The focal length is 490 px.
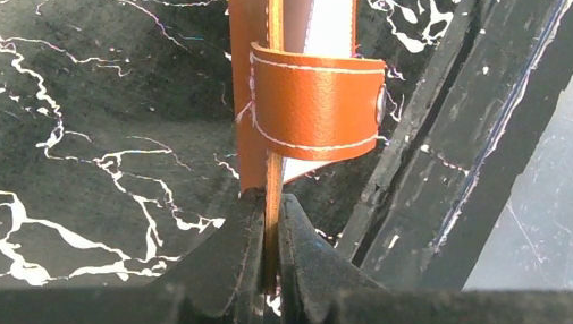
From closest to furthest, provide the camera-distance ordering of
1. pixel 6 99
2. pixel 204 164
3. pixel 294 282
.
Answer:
pixel 294 282 → pixel 6 99 → pixel 204 164

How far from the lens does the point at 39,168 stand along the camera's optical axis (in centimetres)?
24.7

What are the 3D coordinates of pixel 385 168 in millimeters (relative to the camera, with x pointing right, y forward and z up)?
(72, 362, -4)

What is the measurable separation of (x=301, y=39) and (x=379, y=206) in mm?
270

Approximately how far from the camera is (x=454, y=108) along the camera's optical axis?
375 millimetres

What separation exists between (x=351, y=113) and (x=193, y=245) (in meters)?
0.220

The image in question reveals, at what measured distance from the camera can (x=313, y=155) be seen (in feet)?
0.334

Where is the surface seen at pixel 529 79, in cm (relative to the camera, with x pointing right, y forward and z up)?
(19.9, 40.1, 6.7)

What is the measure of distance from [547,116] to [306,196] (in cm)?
24.1

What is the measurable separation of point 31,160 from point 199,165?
0.293 feet

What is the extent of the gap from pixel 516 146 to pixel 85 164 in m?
0.342

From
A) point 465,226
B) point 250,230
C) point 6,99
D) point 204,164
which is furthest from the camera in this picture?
point 465,226

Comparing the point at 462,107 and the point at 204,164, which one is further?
the point at 462,107

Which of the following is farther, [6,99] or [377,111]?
[6,99]

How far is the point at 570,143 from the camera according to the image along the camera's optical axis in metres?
0.452

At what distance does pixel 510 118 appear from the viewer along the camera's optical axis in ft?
1.326

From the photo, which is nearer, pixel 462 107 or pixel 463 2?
pixel 463 2

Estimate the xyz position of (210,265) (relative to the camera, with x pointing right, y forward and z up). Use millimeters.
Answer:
(-14, 88, -18)

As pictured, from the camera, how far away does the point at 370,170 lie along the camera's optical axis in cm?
35.1

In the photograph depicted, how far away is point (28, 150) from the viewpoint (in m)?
0.242

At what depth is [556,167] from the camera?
0.453 metres

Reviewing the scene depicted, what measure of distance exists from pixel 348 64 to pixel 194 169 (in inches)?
7.94

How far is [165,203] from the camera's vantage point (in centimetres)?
28.5
